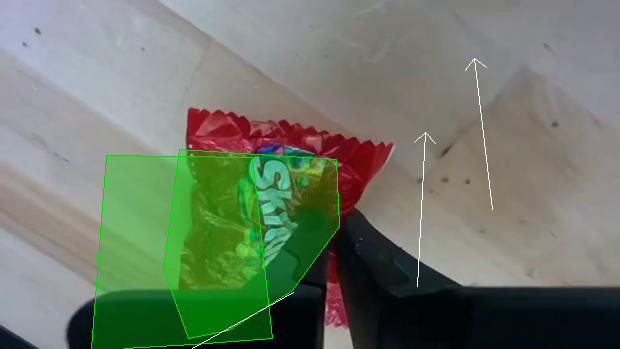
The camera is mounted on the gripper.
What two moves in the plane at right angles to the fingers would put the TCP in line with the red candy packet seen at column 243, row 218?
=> 0.029 m left, 0.012 m up.
